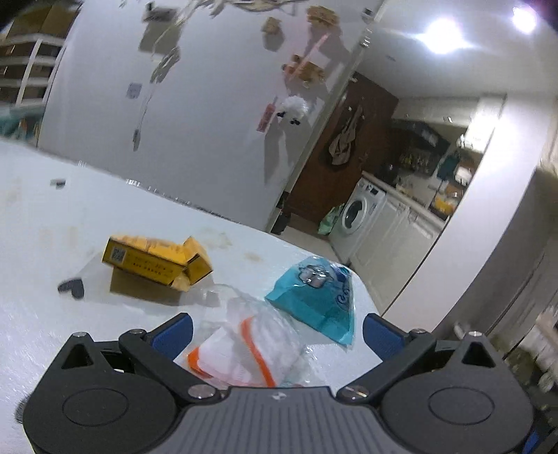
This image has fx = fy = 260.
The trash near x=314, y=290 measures 9.2 centimeters across.
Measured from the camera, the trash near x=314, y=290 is 28.1 centimeters away.
